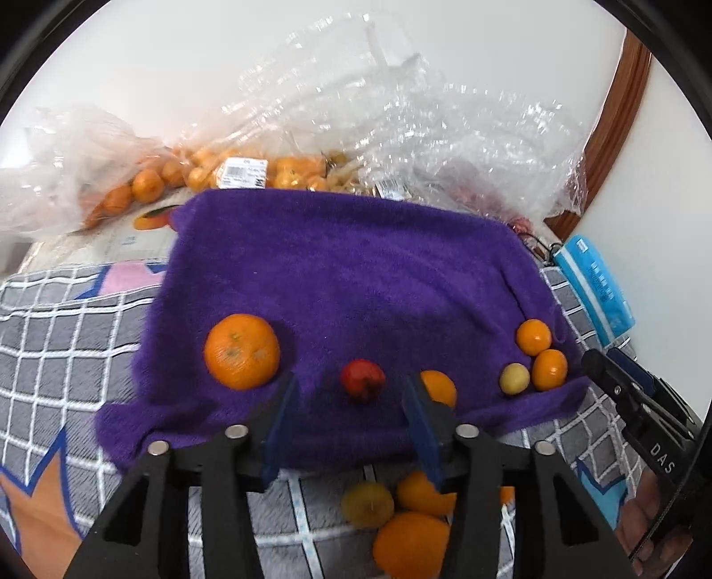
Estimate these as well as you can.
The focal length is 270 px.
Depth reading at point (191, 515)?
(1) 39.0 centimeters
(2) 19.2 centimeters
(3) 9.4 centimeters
3

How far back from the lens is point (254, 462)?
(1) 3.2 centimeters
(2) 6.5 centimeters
2

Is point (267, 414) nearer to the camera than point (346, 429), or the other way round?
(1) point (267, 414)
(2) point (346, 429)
1

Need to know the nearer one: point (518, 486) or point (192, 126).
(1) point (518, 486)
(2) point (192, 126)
1

